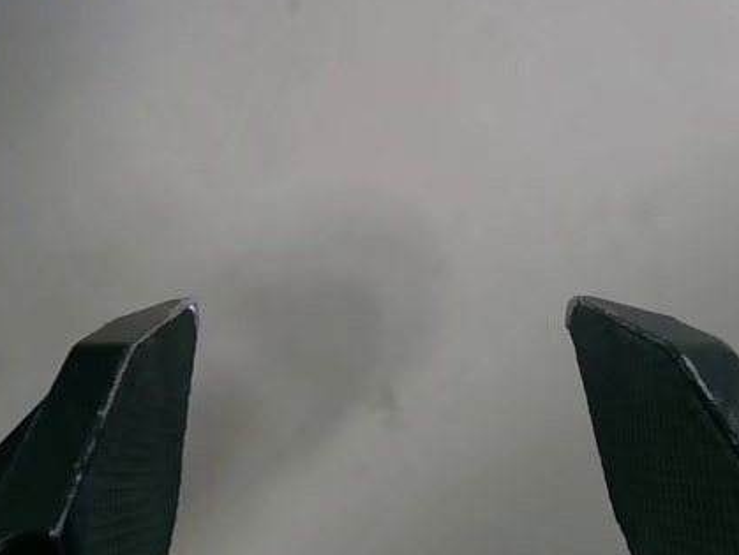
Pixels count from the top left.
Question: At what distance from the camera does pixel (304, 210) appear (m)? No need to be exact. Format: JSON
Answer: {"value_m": 0.13}

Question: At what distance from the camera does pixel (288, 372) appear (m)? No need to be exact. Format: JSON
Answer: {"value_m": 0.12}

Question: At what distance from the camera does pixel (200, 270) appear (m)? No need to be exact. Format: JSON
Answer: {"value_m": 0.13}

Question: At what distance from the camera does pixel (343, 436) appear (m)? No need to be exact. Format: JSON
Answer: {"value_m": 0.12}

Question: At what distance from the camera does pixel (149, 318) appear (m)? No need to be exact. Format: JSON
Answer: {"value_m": 0.09}

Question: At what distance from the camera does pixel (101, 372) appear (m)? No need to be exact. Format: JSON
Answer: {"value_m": 0.07}

